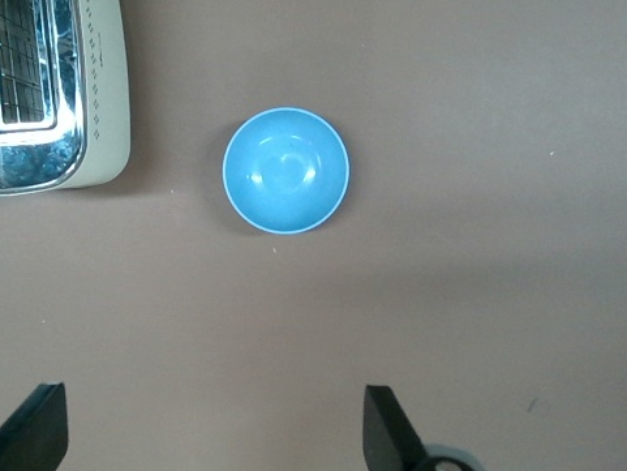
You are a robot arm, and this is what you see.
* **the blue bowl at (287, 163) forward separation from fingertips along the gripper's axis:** 42.0 centimetres.
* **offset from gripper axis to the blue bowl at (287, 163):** Right by 5.6 centimetres; up by 9.5 centimetres.
